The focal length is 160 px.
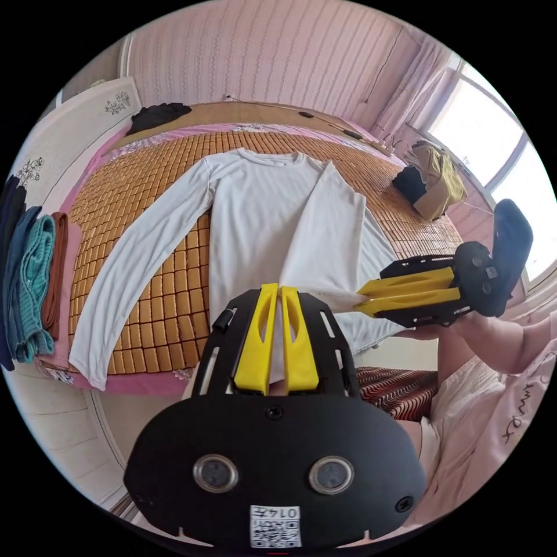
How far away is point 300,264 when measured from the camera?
13.13 inches

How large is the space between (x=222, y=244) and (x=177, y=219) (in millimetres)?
139

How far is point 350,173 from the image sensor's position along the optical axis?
0.58 metres

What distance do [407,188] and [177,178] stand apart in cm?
99.6

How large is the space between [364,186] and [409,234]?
267mm

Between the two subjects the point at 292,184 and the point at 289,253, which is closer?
the point at 289,253

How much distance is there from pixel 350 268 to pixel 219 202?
1.135ft

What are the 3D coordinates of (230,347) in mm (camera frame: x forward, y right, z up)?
(73, -24, -30)

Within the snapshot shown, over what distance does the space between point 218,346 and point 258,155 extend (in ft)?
2.10

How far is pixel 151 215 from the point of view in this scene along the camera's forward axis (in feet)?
1.00

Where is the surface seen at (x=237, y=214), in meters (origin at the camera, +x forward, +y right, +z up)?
(0.343, -0.098, 0.156)

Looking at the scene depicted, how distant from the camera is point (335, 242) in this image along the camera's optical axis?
38.2cm

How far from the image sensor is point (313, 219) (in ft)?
1.30

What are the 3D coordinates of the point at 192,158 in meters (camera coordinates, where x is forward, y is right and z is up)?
(0.428, -0.313, 0.448)

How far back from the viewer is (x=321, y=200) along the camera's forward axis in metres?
0.44

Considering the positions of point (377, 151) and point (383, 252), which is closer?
point (383, 252)

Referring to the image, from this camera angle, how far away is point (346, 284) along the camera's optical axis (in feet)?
1.13

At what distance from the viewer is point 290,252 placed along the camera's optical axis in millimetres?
336

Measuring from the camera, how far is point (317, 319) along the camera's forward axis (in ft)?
0.30

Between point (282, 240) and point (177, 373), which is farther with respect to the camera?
point (282, 240)

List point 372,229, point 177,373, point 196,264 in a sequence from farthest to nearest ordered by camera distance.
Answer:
point 372,229, point 196,264, point 177,373

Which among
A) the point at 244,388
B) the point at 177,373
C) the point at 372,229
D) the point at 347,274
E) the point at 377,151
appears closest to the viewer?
the point at 244,388

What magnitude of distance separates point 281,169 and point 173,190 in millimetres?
343
